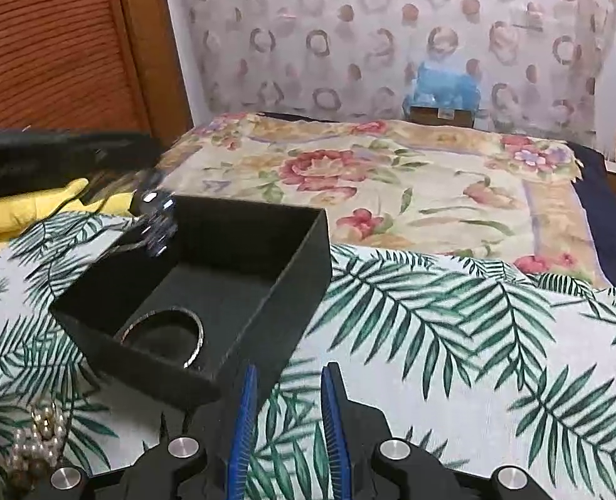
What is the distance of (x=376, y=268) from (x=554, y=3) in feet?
6.207

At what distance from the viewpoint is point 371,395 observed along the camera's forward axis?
0.190 meters

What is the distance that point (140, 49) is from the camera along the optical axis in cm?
117.9

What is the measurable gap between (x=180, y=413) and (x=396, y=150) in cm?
108.3

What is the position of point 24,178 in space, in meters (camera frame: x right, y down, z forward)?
(-0.085, -0.023, 0.092)

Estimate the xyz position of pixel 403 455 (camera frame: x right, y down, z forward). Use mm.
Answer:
(21, 43, 73)

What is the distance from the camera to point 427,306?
0.234 meters

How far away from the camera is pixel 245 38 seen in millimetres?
1919

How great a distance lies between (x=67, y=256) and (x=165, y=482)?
357 mm

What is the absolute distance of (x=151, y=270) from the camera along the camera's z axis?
27.0cm

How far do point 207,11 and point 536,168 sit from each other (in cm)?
189.6

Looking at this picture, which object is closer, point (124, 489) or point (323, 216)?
point (124, 489)

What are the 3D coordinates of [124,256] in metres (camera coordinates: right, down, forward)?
(-0.125, 0.003, 0.244)

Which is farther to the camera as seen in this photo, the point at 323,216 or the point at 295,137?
the point at 295,137

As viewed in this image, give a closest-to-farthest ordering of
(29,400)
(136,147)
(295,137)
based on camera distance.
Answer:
(136,147), (29,400), (295,137)

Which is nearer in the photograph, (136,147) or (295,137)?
(136,147)

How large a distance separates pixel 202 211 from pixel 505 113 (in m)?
1.886

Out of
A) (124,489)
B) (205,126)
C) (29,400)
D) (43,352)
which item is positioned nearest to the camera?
(124,489)

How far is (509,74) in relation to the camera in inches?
61.56

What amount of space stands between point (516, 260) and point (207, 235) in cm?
63.0

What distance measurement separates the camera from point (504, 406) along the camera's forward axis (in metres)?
0.171

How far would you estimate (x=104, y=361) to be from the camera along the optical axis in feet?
0.656

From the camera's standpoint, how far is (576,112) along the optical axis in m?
1.489
